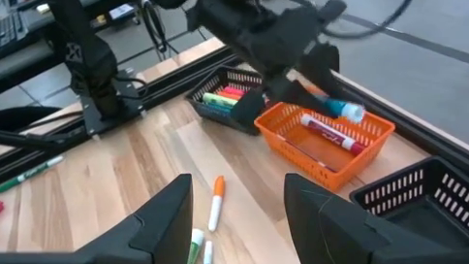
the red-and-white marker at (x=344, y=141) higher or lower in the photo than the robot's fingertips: higher
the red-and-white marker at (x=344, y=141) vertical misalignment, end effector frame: down 0.115 m
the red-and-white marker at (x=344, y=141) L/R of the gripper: right
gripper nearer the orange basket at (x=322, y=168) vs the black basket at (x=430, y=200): the orange basket
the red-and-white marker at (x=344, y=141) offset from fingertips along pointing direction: 0.312 m
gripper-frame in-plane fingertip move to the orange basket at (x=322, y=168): right 0.127 m / down 0.123 m
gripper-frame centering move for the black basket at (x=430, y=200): right 0.245 m / down 0.147 m
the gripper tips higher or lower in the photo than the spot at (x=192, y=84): lower
